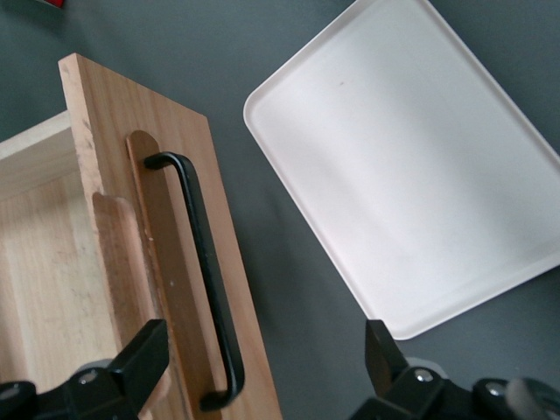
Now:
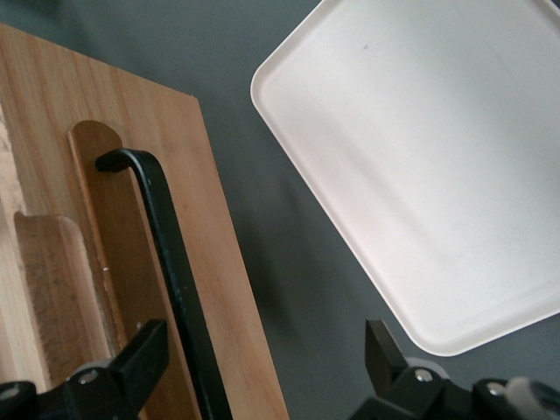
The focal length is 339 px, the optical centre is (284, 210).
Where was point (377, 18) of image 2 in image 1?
[351, 61]
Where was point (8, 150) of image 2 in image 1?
[92, 148]
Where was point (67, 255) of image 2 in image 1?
[123, 227]
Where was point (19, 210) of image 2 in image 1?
[98, 191]
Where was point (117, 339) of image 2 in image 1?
[157, 292]
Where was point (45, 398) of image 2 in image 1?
on the gripper
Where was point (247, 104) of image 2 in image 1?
[239, 123]
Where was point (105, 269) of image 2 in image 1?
[150, 239]
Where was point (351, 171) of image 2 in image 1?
[327, 184]
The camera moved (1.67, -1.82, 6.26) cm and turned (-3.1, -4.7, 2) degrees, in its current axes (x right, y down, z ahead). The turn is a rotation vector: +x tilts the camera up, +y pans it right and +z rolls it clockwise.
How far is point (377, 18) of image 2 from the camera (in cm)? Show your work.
Match in image 1: (351, 61)
Lens distortion: small
With the camera's turn undone = (351, 61) rotated by (3.1, 4.7, -2) degrees = (377, 32)
Shift in y = 32 - 18 = 14 px
Pixels from centre = 32 - 210 = -178 px
Depth = (focal length * move down - pixels from centre * move ahead) / shift = (339 * (-1.82) - (-178) * 6.26) / 14 = (-616.98 - (-1114.28)) / 14 = 497.3 / 14 = 35.5 cm
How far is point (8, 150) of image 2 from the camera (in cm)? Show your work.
Match in image 1: (92, 148)
Lens distortion: small
With the camera's turn undone = (92, 148) rotated by (3.1, 4.7, -2) degrees = (123, 138)
Shift in x = 123 - 8 = 115 px
Pixels from centre = 123 - 284 = -161 px
Depth = (focal length * move right - pixels from centre * move ahead) / shift = (339 * 1.67 - (-161) * 6.26) / 115 = (566.13 - (-1007.86)) / 115 = 1573.99 / 115 = 13.7 cm
